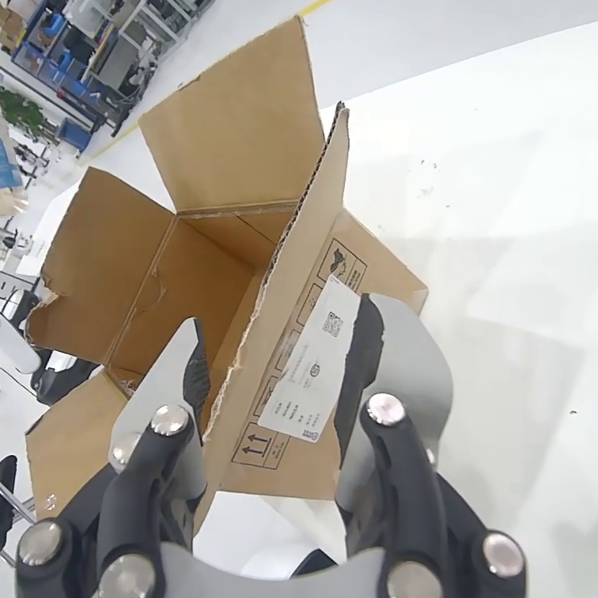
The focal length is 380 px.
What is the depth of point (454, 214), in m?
0.40
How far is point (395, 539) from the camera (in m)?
0.06
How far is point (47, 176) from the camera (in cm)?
598.8
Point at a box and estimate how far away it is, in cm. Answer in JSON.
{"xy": [165, 265], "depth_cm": 51.9}
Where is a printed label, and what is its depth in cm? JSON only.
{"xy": [306, 393], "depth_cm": 30.4}
